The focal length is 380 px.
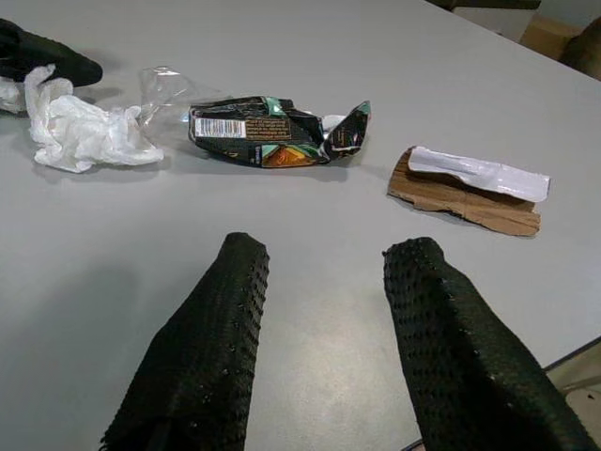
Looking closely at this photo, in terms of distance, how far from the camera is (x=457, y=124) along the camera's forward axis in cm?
33.0

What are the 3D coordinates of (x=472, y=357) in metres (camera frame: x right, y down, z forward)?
(0.027, 0.022, 0.060)

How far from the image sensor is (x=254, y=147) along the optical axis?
236mm

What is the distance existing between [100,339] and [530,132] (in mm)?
362

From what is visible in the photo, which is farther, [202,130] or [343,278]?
[202,130]

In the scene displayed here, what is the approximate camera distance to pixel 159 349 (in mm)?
64

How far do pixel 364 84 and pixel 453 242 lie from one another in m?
0.210

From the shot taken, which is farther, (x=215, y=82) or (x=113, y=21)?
(x=113, y=21)

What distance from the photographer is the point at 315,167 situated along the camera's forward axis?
254mm

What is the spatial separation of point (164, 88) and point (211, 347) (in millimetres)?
229

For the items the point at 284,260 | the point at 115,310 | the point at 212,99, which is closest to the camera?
the point at 115,310

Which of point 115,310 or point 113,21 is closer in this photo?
point 115,310

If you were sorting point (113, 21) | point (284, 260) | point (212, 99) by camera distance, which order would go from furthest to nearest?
point (113, 21)
point (212, 99)
point (284, 260)

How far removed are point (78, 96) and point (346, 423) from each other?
0.914 feet

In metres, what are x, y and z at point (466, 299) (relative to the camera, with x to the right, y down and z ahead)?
(0.030, 0.015, 0.070)

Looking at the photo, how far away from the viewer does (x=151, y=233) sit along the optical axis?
190 mm

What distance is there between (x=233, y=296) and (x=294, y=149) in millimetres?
179

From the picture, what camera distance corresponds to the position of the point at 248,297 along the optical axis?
0.251 feet

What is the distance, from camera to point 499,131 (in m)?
0.332

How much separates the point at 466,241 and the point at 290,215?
102 millimetres

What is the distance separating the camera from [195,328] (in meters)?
0.065

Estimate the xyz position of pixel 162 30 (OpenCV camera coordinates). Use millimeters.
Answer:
(-145, -198, 400)

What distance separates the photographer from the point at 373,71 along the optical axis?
15.53 inches
